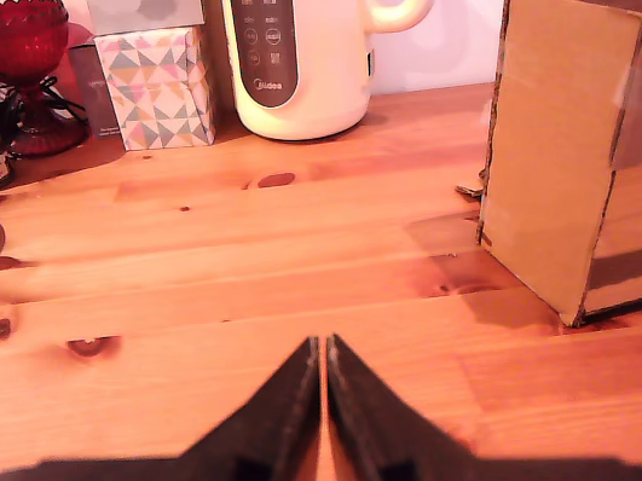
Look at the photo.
1. whether point <525, 102> is farther from the viewer than point <93, 195>
Answer yes or no.
no
2. I'd like the distance from the camera to point <513, 336>.
The camera is 32.3 cm from point <513, 336>.
3. Is the distance from the camera to point <399, 401> smaller than the distance from the camera to point <299, 39>? Answer yes or no.
yes
4. Could you check if point <409, 198> is closer to the camera than 76 cm? Answer yes or no.
yes
5. What's the camera's distance to point <412, 235>?
The depth is 41.9 cm.
6. Based on this photo, what's the distance between point <513, 336> and point <412, 235>?
I'd say 12.1 cm.
7. What is the distance between point <299, 39> and point <525, 102>, measured point to point?
It's about 27.0 cm.
